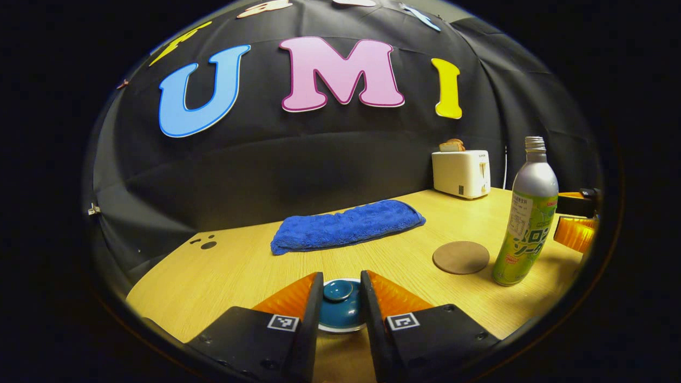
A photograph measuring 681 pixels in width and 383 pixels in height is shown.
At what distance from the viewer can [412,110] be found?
45.0 centimetres

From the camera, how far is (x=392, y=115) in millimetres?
447

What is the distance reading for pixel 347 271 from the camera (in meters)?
0.23

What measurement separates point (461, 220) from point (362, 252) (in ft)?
0.80

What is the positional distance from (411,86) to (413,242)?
20.14 inches

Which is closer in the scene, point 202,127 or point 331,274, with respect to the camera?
point 331,274

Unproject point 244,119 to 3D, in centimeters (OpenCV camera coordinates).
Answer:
(-24.9, -21.5, 36.5)

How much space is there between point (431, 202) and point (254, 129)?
54.5 centimetres

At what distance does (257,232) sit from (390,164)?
0.45 metres

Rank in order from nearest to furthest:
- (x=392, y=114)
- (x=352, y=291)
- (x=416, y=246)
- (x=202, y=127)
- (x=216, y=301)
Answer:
(x=352, y=291) → (x=216, y=301) → (x=416, y=246) → (x=202, y=127) → (x=392, y=114)

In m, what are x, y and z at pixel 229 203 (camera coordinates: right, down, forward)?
(-0.329, 0.039, 0.439)

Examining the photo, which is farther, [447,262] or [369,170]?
[369,170]

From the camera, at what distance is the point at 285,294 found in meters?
0.10

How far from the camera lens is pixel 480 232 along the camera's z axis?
0.25m

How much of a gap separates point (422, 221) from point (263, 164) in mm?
421

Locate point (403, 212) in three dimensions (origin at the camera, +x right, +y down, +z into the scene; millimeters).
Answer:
(142, 52, 372)

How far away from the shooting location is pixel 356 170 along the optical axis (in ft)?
1.60

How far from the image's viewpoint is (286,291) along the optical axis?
10.1cm

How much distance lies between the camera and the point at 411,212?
0.36m

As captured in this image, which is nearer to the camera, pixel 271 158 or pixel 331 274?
pixel 331 274

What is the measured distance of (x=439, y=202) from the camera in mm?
458

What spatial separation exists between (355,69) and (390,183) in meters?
0.41

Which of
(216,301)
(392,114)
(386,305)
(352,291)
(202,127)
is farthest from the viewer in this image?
(392,114)
